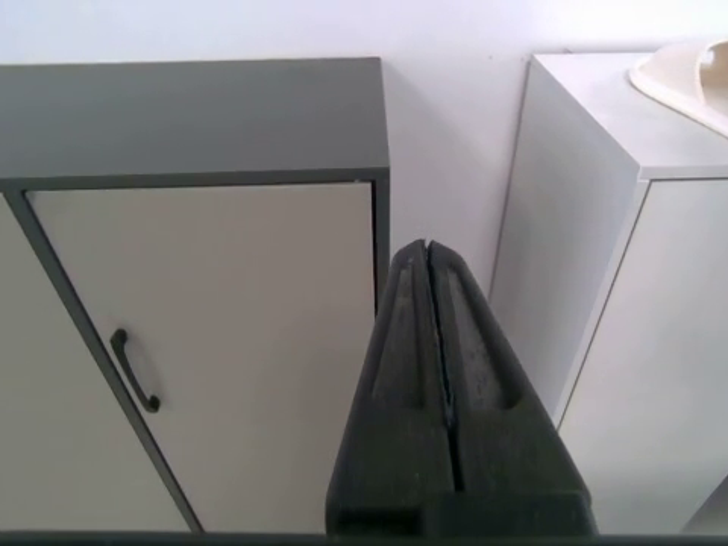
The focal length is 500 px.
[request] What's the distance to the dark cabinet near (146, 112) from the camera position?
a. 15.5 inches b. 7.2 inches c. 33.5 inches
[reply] a
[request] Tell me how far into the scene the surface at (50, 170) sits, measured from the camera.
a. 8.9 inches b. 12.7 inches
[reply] b
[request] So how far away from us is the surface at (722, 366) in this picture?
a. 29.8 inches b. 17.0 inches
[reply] b
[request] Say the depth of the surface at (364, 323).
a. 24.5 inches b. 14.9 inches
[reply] b
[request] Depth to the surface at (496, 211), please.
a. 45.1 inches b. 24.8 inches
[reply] b
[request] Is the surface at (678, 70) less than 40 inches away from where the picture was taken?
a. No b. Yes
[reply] b
